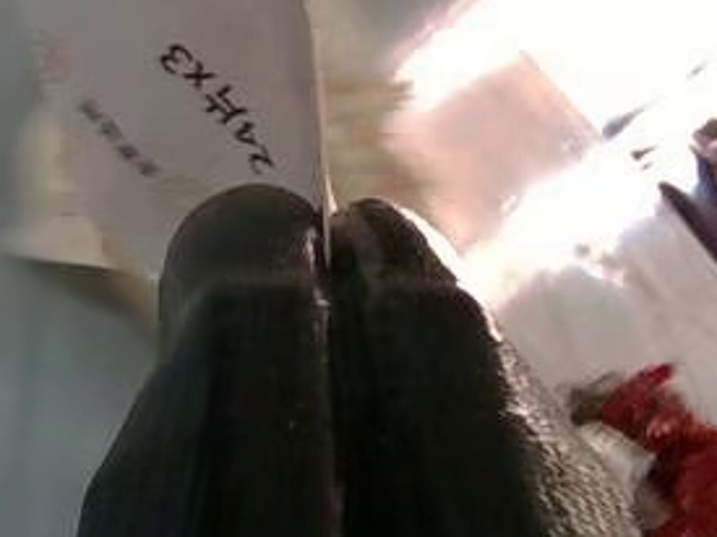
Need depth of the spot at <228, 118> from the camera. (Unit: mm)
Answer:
134 millimeters
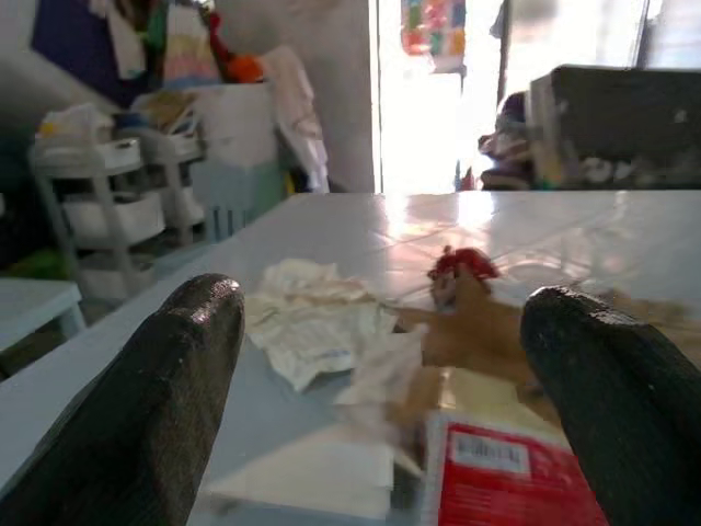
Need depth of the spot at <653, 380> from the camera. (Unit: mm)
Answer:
66 millimeters
